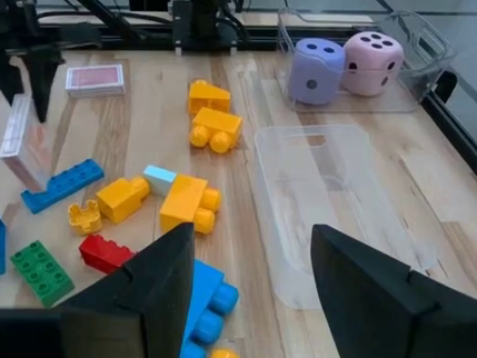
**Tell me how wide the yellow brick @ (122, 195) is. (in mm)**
About 43mm

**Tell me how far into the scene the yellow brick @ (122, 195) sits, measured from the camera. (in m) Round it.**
About 0.41m

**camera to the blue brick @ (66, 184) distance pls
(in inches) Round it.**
About 18in

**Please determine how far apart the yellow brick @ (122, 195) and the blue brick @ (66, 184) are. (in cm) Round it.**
About 9cm

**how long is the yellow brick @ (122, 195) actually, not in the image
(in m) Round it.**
About 0.06m

